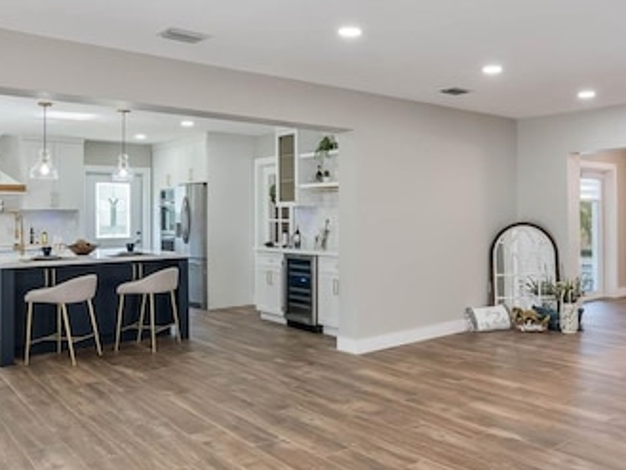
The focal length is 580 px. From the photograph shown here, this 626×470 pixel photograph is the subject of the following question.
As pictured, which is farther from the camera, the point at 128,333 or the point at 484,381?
the point at 128,333

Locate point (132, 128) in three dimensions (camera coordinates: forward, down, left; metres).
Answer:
(8.55, -1.54, 2.54)

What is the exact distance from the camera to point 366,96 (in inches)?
234

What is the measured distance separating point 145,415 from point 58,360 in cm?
228

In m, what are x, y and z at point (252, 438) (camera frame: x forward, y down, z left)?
(3.80, 1.28, 0.37)

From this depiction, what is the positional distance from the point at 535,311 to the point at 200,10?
5314mm

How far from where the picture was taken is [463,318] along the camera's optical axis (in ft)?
22.8

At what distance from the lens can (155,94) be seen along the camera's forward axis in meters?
4.59

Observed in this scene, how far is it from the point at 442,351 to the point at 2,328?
169 inches

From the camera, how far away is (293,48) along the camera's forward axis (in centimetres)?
431

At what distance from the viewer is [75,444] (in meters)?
3.82

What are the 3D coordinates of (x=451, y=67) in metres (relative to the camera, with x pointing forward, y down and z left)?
(4.82, -1.43, -1.19)

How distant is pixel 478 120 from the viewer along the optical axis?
7059 millimetres

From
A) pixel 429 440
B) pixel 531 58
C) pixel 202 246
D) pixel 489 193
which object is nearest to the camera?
pixel 429 440

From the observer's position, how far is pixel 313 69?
496cm

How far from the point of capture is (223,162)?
29.4 ft

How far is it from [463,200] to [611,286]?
4070mm

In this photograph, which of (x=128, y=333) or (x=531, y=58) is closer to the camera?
(x=531, y=58)

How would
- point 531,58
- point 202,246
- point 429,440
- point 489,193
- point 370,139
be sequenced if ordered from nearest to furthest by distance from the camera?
point 429,440, point 531,58, point 370,139, point 489,193, point 202,246

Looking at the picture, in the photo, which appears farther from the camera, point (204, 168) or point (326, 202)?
point (204, 168)

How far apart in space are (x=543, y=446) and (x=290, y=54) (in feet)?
10.7

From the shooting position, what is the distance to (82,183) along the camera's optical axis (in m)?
9.57

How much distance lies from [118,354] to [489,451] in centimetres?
419
